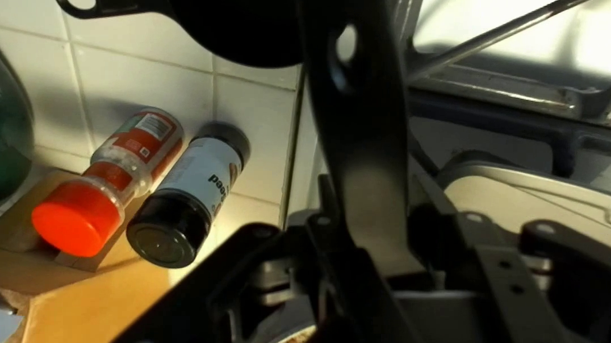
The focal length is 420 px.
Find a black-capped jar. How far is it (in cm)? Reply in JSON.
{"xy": [191, 193], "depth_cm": 25.9}
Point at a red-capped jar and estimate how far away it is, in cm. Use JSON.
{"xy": [107, 182], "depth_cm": 26.4}
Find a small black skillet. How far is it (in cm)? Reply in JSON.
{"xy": [237, 6], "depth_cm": 25.2}
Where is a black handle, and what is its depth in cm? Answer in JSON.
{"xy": [355, 113], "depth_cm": 11.6}
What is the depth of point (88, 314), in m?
0.317
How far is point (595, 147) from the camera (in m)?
0.265
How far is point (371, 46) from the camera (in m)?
0.111
